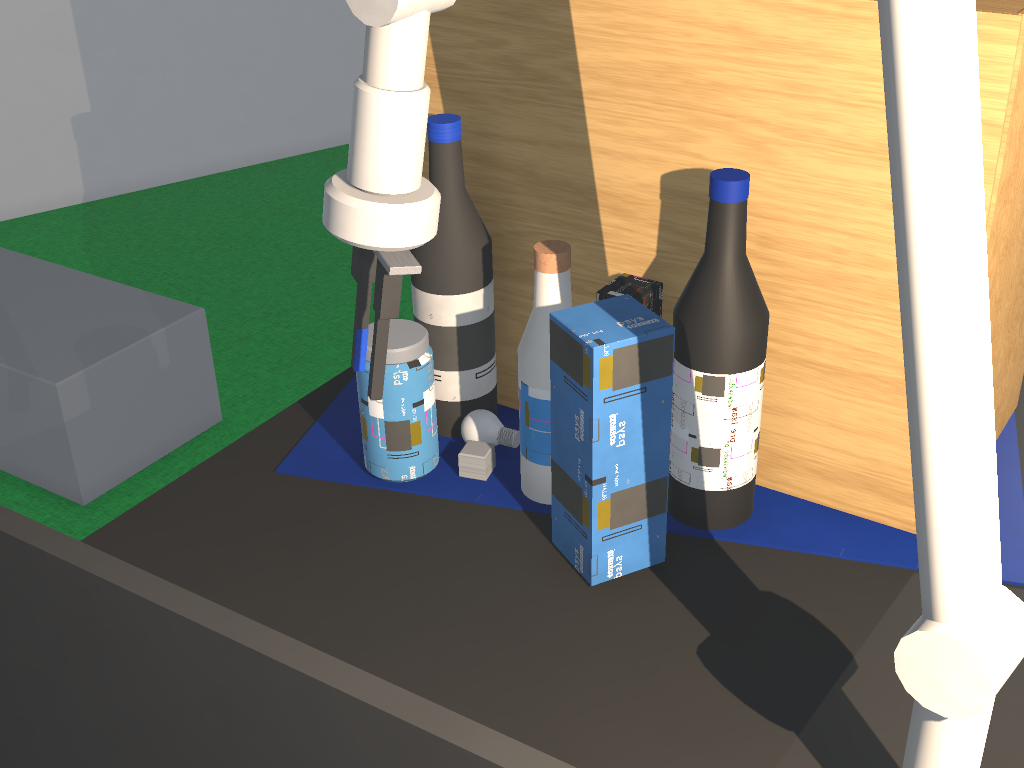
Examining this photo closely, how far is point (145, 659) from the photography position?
32.51 inches

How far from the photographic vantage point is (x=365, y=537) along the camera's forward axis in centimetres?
106.1

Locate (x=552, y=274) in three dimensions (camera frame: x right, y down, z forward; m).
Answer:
(0.033, -0.088, 1.002)

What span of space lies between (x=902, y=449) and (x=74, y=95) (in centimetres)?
351.5

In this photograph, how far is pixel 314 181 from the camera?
4214 mm

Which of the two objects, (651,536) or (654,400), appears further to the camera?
(651,536)

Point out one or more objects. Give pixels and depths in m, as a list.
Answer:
- bottle [718,370]: 0.979 m
- box [610,435]: 0.930 m

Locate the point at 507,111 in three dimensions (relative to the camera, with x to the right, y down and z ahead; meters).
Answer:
(-0.004, -0.239, 1.092)

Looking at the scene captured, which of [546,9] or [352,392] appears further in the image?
[352,392]

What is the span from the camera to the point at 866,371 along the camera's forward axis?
1.003 meters

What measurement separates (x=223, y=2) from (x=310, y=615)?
3.521 metres

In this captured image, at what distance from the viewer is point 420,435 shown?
43.57 inches

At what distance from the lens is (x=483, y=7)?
106.0 centimetres

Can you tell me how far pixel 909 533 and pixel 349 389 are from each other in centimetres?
56.7

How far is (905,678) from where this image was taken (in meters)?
0.684

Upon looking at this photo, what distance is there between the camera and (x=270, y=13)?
419.7 centimetres

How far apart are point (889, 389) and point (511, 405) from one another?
1.271 ft

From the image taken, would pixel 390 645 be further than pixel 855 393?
No
